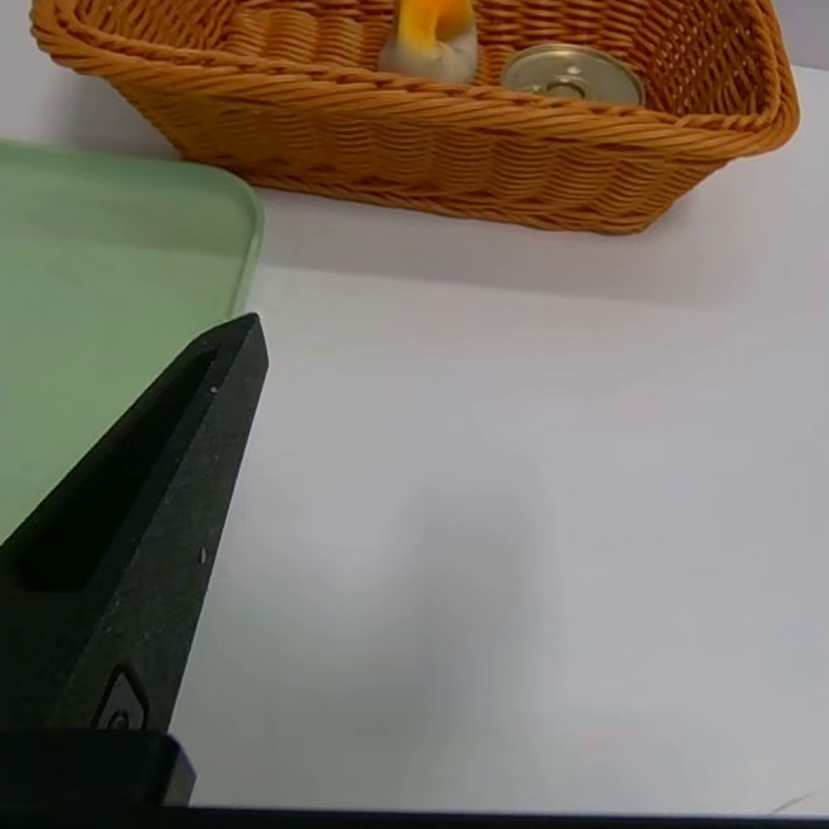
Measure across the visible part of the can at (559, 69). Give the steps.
Real size ≈ 6.2 cm
Opposite edges: (508, 64), (638, 79)
Size in pixels = √((638 - 508)² + (79 - 64)²) = 131 px
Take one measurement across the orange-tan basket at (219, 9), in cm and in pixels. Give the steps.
Real size ≈ 27.4 cm
Opposite edges: (83, 72), (790, 72)
Size in pixels = 790 - 83 = 707 px
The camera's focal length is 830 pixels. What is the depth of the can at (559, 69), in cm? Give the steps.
Depth = focal length · real size / size in pixels = 830 · 6.2 / 131 = 39.3 cm
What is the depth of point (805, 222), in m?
0.430
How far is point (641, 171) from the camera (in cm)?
34.0
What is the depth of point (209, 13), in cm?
41.6
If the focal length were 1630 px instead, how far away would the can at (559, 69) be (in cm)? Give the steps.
Depth = focal length · real size / size in pixels = 1630 · 6.2 / 131 = 77.1 cm
